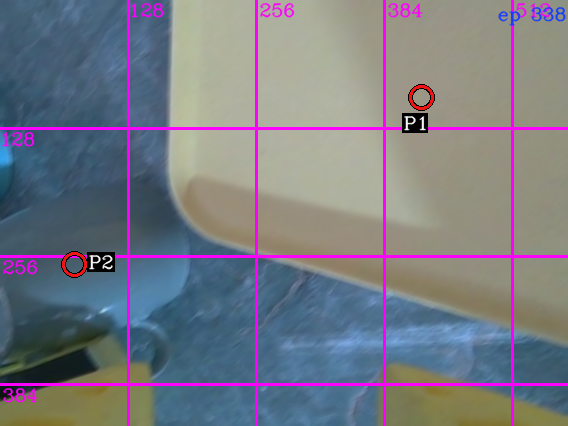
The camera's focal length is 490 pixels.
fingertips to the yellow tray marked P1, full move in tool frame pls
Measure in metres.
0.063 right, 0.026 up and 0.127 forward
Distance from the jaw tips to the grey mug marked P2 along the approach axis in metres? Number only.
0.123
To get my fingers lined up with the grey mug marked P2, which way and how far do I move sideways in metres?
0.090 left
